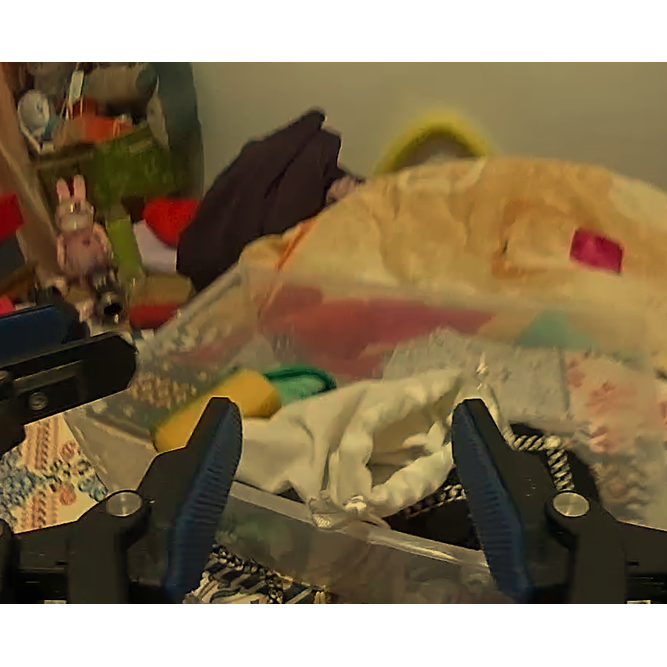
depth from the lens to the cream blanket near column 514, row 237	675 mm
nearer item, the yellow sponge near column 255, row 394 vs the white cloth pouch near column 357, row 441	The white cloth pouch
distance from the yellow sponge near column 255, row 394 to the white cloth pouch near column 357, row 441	80 mm
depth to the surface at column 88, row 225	1017 mm
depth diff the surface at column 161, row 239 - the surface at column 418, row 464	959 mm
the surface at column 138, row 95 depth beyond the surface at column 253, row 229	666 mm
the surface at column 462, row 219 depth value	731 mm
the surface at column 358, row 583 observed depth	182 mm
